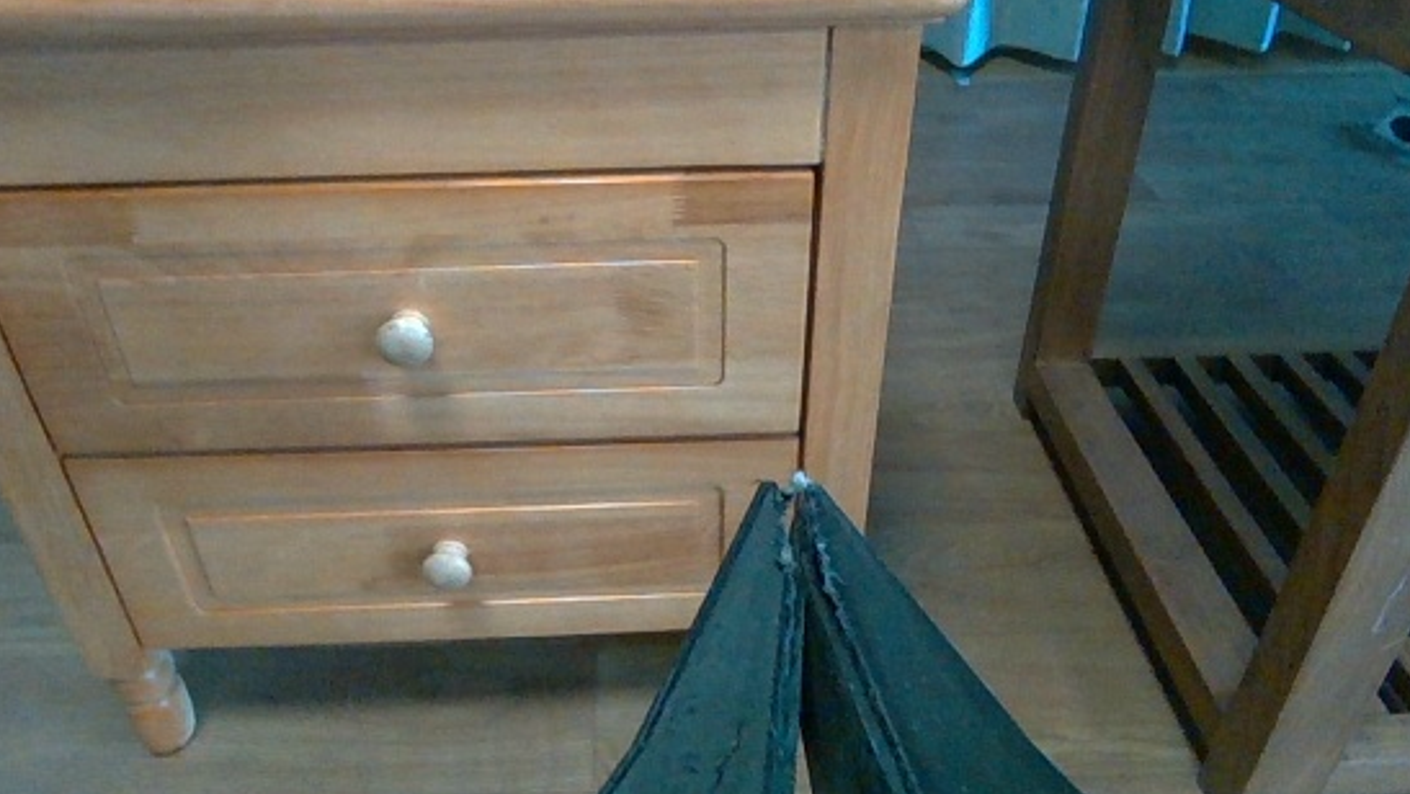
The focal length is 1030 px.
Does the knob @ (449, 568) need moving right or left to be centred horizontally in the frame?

right

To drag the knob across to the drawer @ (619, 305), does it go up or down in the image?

up

